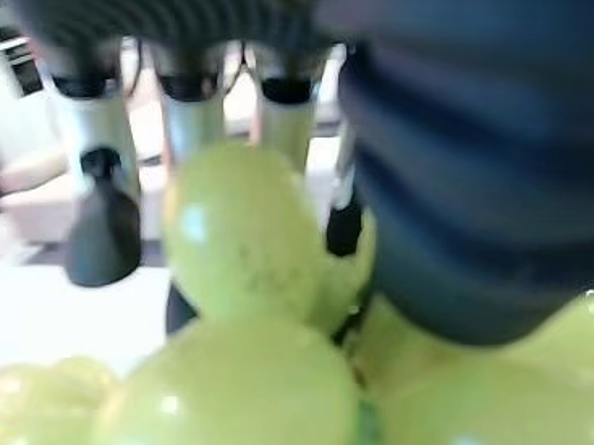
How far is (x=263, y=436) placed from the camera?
0.054 meters

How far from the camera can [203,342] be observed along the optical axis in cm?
6.2

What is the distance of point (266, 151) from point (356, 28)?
0.066ft

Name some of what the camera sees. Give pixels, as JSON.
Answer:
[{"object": "grapes", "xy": [227, 440]}]

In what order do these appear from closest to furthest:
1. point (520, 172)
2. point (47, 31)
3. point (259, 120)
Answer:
point (520, 172) → point (47, 31) → point (259, 120)

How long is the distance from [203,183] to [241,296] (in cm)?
1.7

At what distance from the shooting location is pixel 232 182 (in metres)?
0.073

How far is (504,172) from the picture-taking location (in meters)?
0.050

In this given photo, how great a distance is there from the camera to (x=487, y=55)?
62 mm

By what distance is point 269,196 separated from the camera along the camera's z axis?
0.073m

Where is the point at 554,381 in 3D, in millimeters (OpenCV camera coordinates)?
(31, 19, 63)

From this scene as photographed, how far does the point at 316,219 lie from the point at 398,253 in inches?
0.79

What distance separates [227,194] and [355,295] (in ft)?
0.081

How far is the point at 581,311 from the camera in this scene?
7.6cm

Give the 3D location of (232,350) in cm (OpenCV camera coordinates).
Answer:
(-0.8, 1.6, 6.1)

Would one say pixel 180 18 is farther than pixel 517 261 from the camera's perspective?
Yes

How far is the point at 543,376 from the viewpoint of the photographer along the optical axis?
0.213 feet

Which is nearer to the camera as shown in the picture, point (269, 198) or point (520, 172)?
point (520, 172)
